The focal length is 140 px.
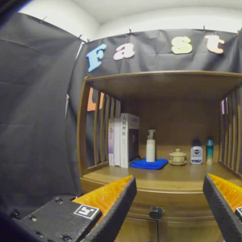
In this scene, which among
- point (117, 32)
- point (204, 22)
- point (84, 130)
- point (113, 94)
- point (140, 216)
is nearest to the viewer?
point (140, 216)

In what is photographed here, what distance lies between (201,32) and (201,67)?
62.6 cm

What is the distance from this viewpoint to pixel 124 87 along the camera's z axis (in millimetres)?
537

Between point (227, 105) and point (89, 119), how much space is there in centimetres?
105.9

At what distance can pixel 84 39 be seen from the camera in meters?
1.504

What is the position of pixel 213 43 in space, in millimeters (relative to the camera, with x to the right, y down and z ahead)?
(823, -933, 933)

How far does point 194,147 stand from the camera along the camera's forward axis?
57.3cm

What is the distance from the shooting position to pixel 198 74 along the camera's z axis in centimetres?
33.3

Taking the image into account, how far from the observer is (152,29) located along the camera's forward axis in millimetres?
1299

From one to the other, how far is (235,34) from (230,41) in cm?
17.8

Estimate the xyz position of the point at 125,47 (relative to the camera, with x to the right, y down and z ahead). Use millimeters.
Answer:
(-28, -884, 1288)

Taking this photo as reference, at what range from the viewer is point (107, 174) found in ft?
1.586

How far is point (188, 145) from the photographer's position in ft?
2.032

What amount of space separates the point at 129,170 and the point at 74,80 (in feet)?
3.861

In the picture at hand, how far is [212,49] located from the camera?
3.052ft

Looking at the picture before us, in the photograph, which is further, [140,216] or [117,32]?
[117,32]

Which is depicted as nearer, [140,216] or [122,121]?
[140,216]
